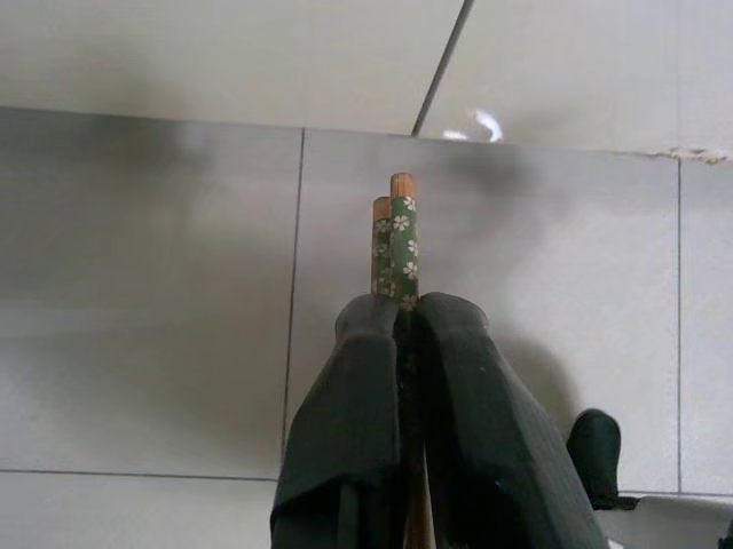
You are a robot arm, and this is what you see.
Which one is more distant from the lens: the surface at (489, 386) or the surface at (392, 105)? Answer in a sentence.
Checking the surface at (489, 386) against the surface at (392, 105), the farther from the camera turns out to be the surface at (392, 105).

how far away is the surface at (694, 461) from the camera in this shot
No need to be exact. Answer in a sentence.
The camera depth at the surface at (694, 461) is 69 centimeters.

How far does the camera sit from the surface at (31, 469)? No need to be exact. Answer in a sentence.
From where the picture was taken, the surface at (31, 469) is about 65 centimeters away.

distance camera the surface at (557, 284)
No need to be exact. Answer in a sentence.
The depth of the surface at (557, 284) is 70 centimeters.

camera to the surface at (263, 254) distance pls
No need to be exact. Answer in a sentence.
The surface at (263, 254) has a depth from the camera of 68 centimeters.

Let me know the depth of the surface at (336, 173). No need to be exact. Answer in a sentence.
The surface at (336, 173) appears at a camera distance of 69 centimeters.

